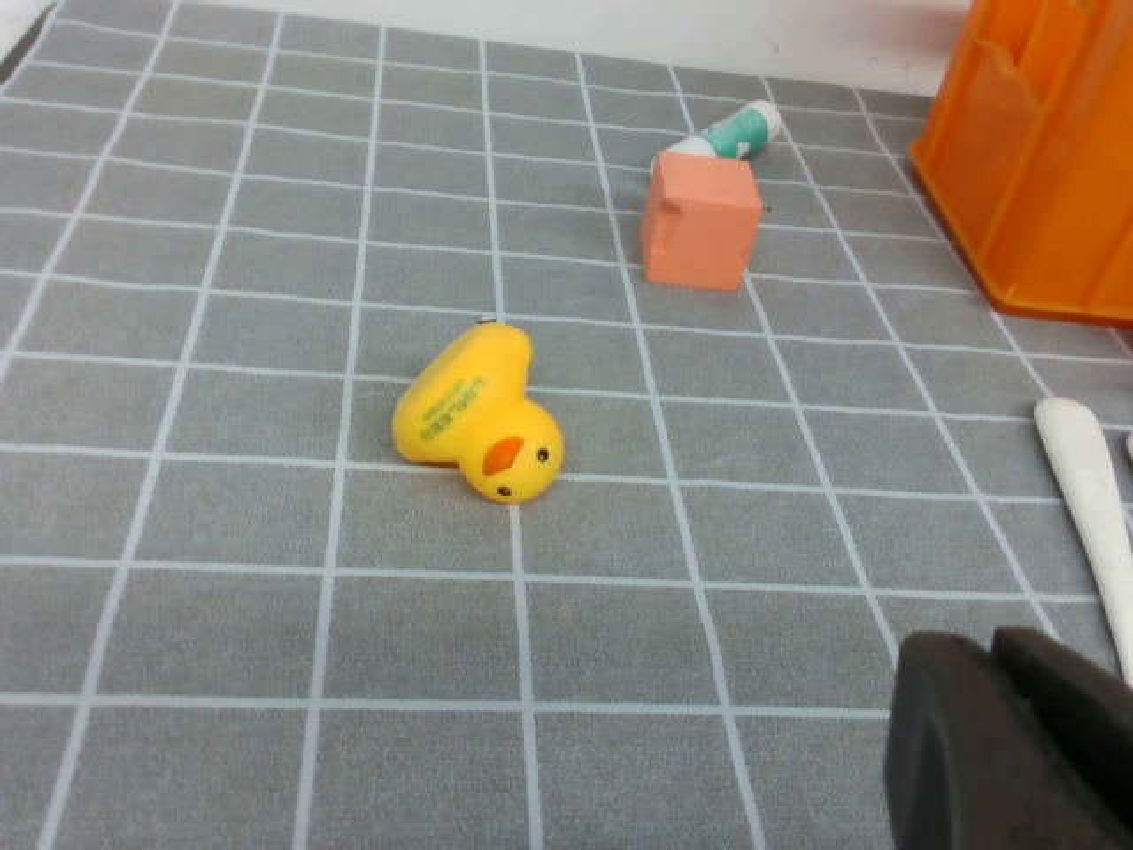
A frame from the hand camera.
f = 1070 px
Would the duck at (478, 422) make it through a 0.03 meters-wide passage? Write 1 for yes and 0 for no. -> 0
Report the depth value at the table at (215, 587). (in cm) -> 25.7
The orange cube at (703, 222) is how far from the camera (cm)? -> 37.5
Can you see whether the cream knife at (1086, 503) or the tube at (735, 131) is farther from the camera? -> tube
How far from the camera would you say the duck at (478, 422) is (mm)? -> 274
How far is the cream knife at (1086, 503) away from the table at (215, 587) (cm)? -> 25.3
